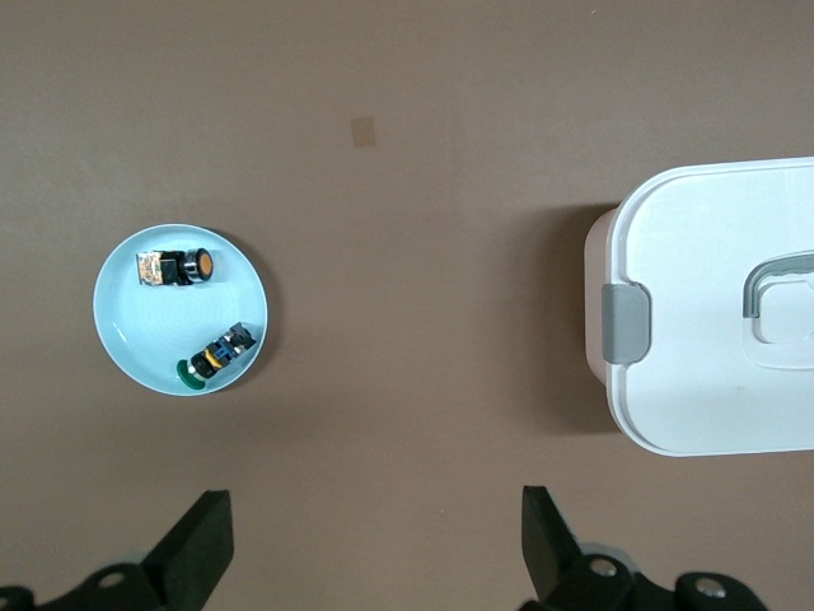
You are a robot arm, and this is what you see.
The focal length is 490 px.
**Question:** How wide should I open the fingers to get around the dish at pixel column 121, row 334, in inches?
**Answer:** Best guess: 7.4 inches.

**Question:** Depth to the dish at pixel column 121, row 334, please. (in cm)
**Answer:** Depth: 53.8 centimetres.

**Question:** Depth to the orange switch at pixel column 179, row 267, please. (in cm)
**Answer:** It's 50.5 centimetres away.

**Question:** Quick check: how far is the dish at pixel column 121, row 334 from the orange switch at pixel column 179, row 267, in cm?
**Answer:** It comes to 11.1 centimetres.

